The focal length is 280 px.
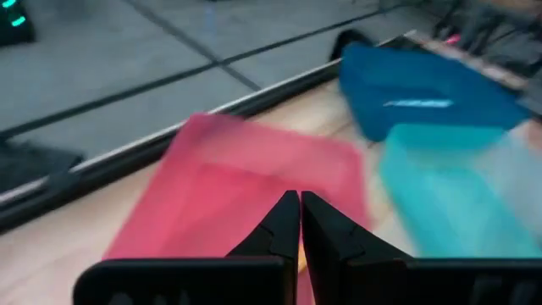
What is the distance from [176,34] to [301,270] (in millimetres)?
2502

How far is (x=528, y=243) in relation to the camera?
1.053 feet

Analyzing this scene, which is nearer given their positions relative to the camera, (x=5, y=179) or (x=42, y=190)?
(x=42, y=190)

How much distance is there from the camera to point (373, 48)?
1.648 ft

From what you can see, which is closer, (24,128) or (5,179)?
(5,179)

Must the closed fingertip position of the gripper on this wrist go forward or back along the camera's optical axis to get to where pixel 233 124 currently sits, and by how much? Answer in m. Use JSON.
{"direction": "forward", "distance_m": 0.184}

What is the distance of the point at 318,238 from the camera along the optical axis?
0.256ft

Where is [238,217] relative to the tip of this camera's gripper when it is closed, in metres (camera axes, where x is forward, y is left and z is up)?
(0.176, 0.047, -0.045)

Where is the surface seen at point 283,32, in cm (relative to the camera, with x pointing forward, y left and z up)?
(265.8, -9.2, 119.2)

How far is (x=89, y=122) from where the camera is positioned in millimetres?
1464

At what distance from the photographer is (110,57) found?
193.0cm

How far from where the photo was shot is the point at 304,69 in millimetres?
2203

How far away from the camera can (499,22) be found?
6.890 feet

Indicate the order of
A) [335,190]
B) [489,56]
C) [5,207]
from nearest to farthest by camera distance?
[5,207], [335,190], [489,56]

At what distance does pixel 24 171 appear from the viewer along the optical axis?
0.590m

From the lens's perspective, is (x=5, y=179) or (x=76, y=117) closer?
(x=5, y=179)

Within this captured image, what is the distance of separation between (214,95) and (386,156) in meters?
1.560

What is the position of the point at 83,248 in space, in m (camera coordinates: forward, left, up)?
(0.239, 0.167, -0.082)

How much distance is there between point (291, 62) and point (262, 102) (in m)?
1.989

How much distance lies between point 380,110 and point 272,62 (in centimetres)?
196.6

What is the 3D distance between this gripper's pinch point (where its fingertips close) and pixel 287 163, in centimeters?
21.1

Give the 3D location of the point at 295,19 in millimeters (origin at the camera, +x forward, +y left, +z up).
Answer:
(2951, -230, 1462)

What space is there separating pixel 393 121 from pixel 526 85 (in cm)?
45.4

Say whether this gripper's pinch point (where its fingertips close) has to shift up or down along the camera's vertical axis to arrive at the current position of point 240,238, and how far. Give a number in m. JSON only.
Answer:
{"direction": "down", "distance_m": 0.063}

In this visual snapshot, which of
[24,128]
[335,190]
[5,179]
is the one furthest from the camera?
[24,128]

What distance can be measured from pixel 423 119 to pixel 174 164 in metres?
0.338

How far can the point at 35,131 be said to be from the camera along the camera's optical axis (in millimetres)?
1372
